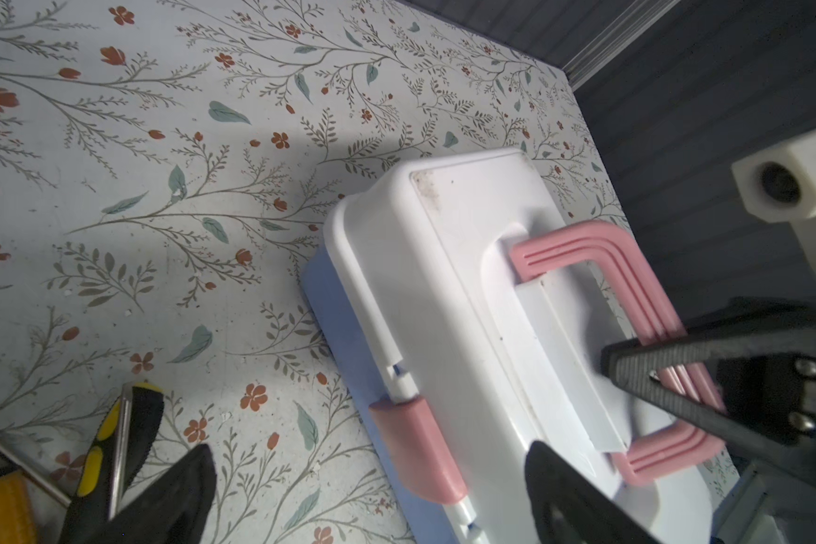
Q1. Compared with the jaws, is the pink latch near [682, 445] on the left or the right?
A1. right

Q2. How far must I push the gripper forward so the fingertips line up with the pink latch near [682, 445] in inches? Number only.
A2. 1.7

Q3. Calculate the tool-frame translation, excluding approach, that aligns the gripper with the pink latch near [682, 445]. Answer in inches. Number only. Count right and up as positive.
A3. [6.2, -2.1]

